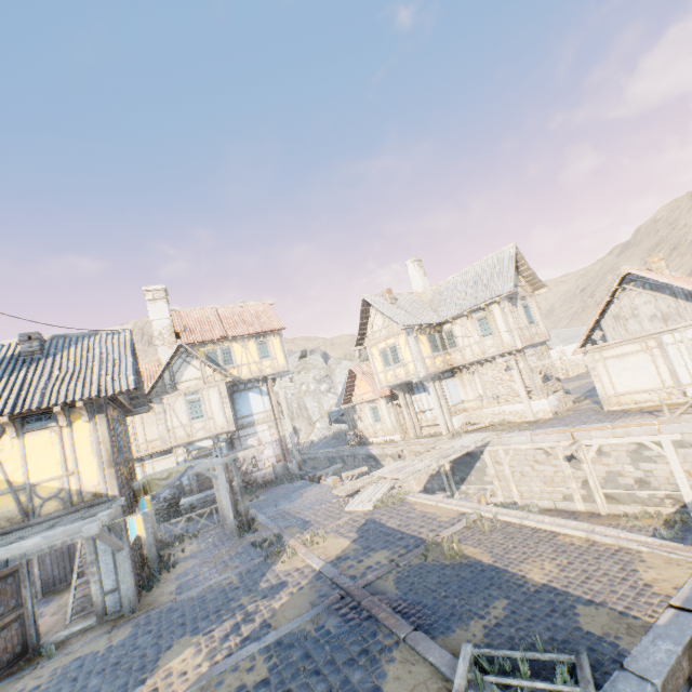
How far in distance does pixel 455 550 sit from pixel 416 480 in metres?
15.0

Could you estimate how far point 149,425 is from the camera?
68.5 feet

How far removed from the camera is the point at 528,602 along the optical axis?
219 inches

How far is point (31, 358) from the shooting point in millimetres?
11227

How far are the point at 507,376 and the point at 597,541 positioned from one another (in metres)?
14.5

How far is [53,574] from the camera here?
42.7 feet

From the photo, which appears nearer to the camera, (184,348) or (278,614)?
(278,614)

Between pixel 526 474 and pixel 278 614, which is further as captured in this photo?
pixel 526 474

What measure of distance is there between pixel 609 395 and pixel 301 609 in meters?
16.6

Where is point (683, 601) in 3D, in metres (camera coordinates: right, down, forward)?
(4.63, 3.50, 4.74)

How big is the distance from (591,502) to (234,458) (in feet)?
48.9

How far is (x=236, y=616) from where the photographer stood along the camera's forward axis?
298 inches

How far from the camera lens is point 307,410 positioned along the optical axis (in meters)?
57.9

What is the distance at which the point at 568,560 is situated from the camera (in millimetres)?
6340

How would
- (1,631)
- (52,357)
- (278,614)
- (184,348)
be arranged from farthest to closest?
(184,348), (52,357), (1,631), (278,614)

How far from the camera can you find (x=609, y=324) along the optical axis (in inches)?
631

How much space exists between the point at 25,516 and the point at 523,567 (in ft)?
39.0

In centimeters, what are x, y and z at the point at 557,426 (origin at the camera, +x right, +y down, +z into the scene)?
(992, 378, 1623)

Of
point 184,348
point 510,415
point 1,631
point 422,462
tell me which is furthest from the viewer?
point 184,348

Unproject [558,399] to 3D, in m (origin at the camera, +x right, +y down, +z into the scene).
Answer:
(11.98, 3.02, 19.52)

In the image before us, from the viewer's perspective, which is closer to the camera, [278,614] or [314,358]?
[278,614]

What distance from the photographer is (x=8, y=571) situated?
8344mm

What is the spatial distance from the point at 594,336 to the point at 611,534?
1262 centimetres
